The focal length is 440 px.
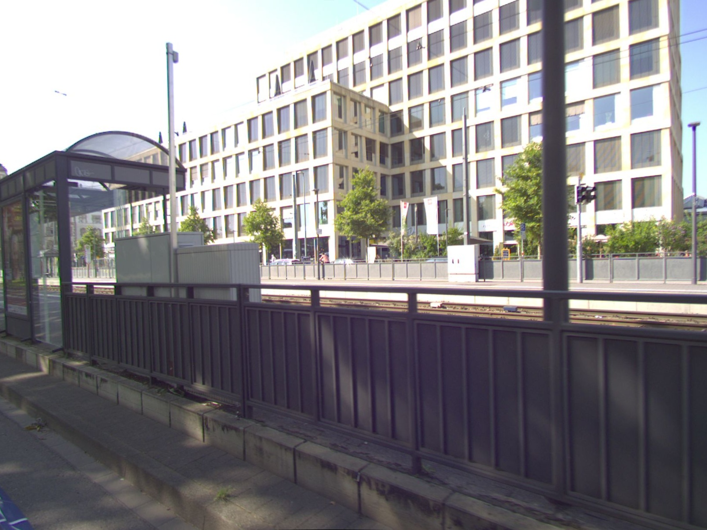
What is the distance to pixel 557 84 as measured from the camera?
197 centimetres

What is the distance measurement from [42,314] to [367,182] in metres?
30.3

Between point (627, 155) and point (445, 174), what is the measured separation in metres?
17.2

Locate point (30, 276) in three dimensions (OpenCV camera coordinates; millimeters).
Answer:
(-4864, 175, 6394)

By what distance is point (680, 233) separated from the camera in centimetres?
2892

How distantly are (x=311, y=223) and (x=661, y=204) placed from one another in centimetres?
3178

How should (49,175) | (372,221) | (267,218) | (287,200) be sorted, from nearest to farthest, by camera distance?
(49,175) → (372,221) → (267,218) → (287,200)

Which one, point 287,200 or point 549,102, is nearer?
point 549,102

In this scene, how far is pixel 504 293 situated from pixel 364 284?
11154mm

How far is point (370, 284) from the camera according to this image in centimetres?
240

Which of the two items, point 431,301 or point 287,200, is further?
point 287,200

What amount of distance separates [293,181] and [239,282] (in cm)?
4749

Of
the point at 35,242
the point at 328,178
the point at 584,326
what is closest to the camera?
the point at 35,242

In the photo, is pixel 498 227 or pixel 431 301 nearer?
pixel 431 301

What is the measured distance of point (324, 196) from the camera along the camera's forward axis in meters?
46.2

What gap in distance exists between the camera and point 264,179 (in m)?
52.5

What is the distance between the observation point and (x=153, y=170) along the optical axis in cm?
638

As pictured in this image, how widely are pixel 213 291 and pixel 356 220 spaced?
30.2 m

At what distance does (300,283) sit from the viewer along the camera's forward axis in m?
2.71

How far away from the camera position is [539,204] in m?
25.4

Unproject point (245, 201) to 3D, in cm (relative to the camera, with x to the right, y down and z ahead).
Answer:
(-1352, -774, 5461)

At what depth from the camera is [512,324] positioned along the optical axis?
9.44 meters

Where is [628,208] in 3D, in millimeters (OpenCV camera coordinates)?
(23671, -4747, 39330)
